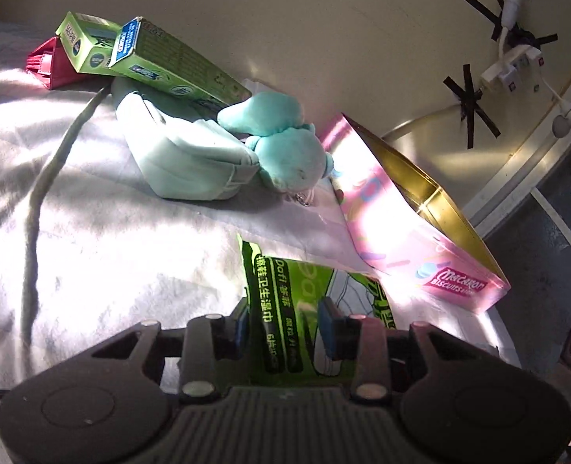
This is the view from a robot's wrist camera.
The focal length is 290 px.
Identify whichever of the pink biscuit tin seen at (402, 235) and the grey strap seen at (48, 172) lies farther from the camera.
Comparing the grey strap seen at (48, 172) and the pink biscuit tin seen at (402, 235), the more distant object is the pink biscuit tin.
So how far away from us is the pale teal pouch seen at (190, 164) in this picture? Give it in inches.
The distance from the camera to the pale teal pouch seen at (190, 164) comes out to 7.1 inches.
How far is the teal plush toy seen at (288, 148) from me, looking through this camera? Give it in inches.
Seen from the camera, the teal plush toy seen at (288, 148) lies at a depth of 10.2 inches.
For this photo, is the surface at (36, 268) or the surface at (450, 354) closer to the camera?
Comparing the surface at (36, 268) and the surface at (450, 354), the smaller distance from the camera belongs to the surface at (450, 354).
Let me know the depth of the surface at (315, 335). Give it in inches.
The image puts the surface at (315, 335) at a depth of 5.3 inches.
